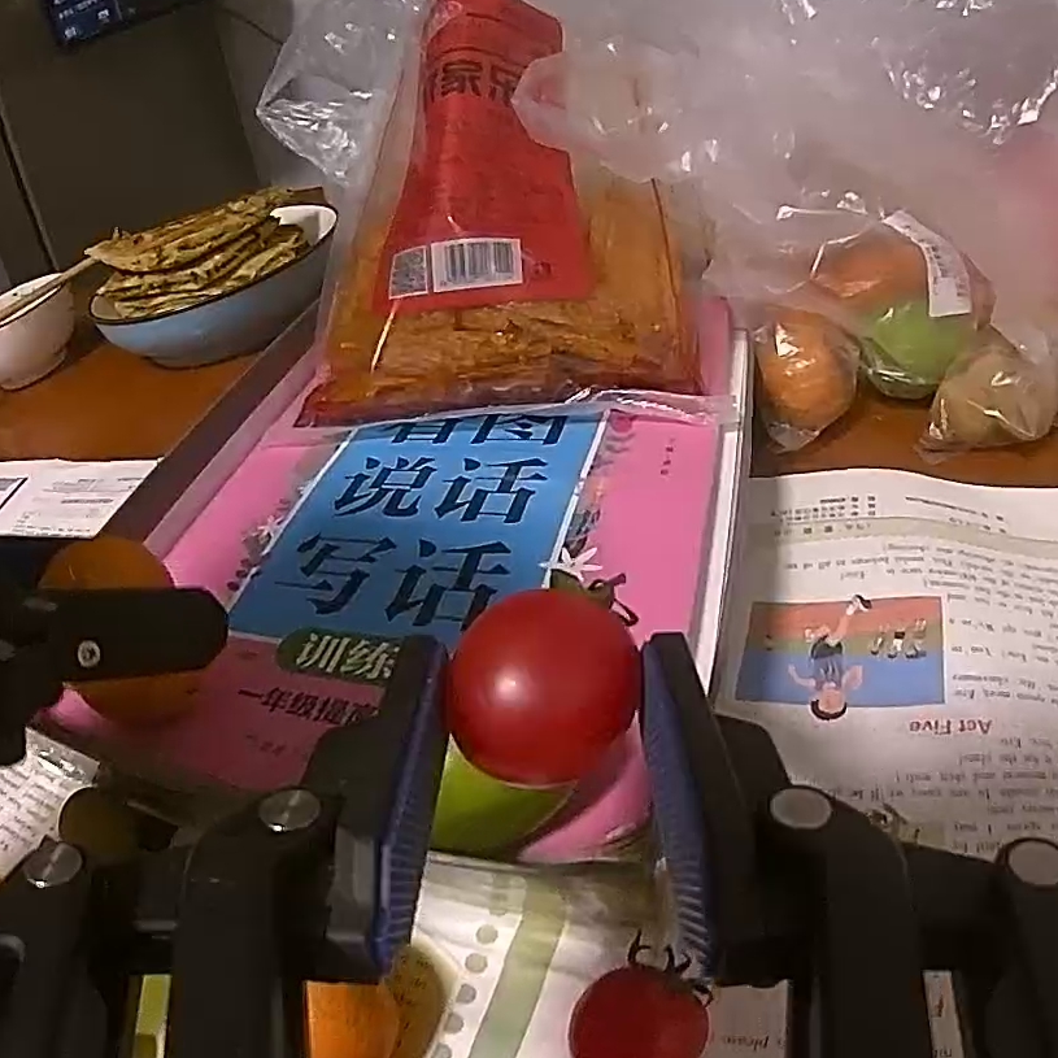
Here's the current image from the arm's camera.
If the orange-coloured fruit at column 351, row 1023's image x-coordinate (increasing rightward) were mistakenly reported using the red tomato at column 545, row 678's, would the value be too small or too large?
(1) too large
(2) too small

(1) too large

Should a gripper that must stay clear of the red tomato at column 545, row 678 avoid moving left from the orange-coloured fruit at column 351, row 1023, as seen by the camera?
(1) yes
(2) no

(2) no

